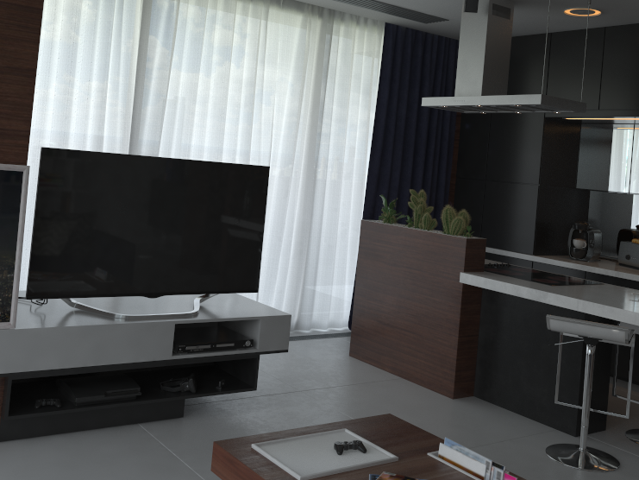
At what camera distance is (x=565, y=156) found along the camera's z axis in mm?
6173

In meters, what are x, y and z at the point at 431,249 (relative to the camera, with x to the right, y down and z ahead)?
(0.71, 0.06, 4.85)

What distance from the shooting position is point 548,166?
606cm

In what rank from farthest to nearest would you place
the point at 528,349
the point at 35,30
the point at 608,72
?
1. the point at 608,72
2. the point at 528,349
3. the point at 35,30

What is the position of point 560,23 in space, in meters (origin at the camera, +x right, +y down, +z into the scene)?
(1.83, -1.62, 5.55)

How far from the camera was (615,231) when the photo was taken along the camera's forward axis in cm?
622

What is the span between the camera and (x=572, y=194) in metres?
6.28

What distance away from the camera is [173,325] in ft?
12.5

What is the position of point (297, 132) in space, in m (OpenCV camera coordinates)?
(-0.17, -0.82, 5.82)

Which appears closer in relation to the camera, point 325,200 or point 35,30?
point 35,30

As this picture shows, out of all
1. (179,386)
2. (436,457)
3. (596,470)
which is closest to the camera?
(436,457)

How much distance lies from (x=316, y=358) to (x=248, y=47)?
2.30 metres

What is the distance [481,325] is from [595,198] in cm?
228

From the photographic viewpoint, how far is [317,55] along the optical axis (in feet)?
19.5

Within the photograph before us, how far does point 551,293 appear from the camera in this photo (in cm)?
406

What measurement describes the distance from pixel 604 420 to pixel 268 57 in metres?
3.36

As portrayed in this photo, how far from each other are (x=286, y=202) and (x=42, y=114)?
74.7 inches

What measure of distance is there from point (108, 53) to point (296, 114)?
1507 millimetres

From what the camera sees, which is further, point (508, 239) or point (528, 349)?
point (508, 239)

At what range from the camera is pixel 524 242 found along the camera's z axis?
6.14 meters

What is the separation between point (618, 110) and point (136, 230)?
3.58 m

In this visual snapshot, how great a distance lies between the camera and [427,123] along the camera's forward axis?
6.52 meters

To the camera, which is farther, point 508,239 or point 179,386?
point 508,239
